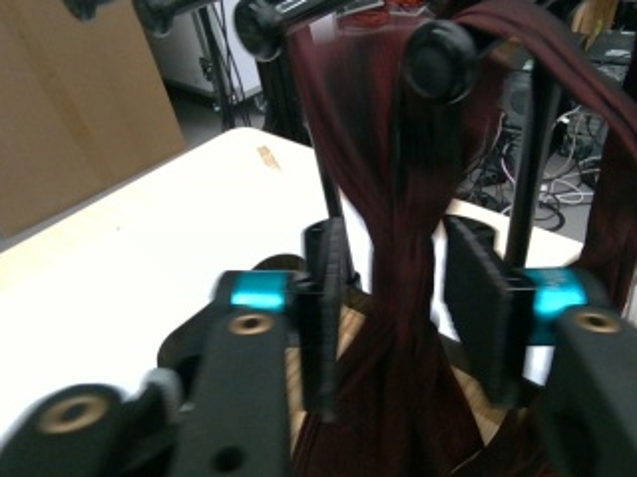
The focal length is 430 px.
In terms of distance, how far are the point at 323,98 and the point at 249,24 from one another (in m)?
0.03

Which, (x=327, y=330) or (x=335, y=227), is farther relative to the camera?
(x=335, y=227)

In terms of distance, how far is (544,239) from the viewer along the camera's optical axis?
1.033 feet

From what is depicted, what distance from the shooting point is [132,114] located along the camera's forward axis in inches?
67.63

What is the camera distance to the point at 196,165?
0.47 metres

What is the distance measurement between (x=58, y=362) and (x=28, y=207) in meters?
1.61

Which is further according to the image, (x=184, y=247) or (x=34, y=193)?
(x=34, y=193)

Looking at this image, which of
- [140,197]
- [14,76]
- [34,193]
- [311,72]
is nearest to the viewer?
[311,72]

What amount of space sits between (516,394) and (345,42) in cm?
8.8

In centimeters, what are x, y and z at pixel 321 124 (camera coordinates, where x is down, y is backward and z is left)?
(-3.0, -11.3, -0.1)

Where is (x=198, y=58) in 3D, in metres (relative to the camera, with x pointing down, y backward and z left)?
(-0.804, -1.963, 0.532)

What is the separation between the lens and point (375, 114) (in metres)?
0.11

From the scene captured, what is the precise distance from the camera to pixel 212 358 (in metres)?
0.06

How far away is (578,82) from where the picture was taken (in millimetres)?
79

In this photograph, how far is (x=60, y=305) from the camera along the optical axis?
12.26 inches

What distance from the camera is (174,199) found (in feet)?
1.28

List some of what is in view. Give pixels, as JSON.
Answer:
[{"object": "round knob", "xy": [440, 60]}, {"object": "tie", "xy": [403, 199]}]

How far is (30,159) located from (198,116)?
0.80 m
